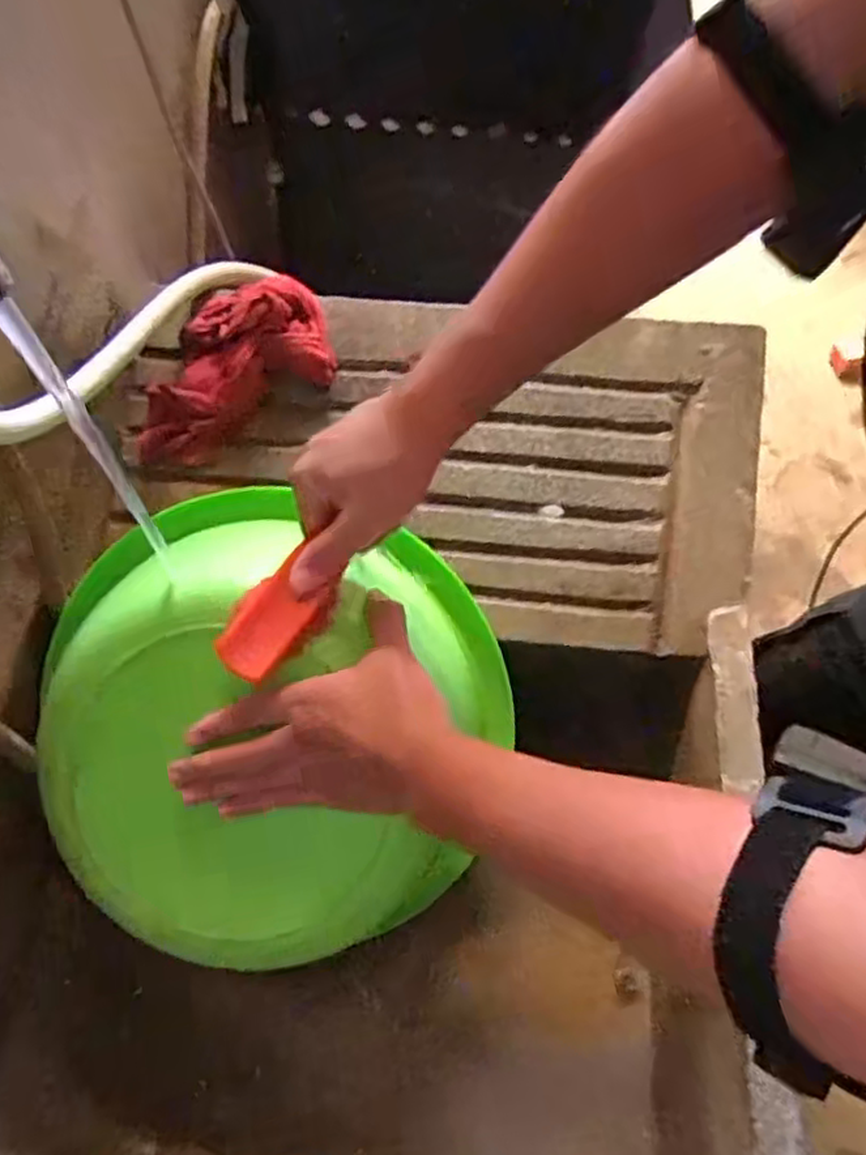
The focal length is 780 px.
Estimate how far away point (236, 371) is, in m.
0.589
